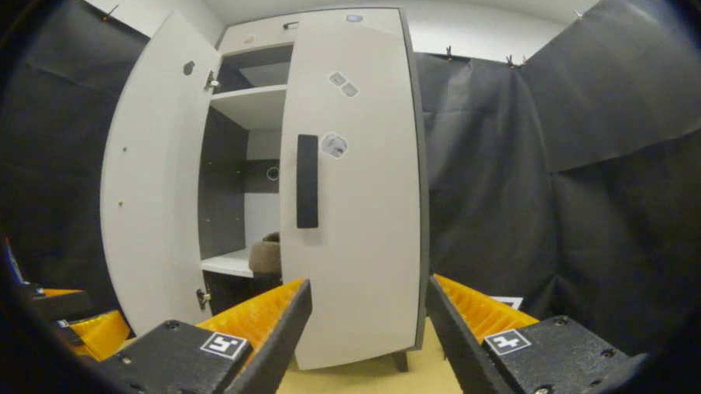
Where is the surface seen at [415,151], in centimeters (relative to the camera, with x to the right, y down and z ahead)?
(12.4, -9.8, 45.3)

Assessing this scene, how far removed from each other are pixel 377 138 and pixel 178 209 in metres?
0.43

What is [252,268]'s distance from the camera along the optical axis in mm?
421

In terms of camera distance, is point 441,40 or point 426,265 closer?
point 426,265

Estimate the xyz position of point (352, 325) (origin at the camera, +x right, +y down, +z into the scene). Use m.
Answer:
(0.002, 0.283, 0.421)

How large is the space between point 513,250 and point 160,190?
1260 millimetres

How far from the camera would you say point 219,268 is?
46.3 centimetres

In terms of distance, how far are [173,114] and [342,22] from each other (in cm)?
47.7

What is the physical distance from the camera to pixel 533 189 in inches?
35.42

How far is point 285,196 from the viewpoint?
41.8 centimetres

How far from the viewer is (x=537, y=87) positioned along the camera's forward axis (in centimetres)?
83.2

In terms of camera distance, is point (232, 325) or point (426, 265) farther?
point (426, 265)

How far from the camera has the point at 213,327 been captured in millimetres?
86

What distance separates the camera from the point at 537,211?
0.89 meters

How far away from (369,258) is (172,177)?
42.4cm

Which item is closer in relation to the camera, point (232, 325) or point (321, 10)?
point (232, 325)

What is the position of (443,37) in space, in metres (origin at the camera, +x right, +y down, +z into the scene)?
(0.507, -0.993, 1.026)

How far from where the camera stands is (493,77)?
3.172 feet

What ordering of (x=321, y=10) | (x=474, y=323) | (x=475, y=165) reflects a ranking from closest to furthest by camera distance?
(x=474, y=323) < (x=321, y=10) < (x=475, y=165)

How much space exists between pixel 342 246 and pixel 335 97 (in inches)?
12.49

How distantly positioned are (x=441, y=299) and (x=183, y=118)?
1.833 ft

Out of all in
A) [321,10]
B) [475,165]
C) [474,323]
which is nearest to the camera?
[474,323]

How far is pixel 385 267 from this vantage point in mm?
435
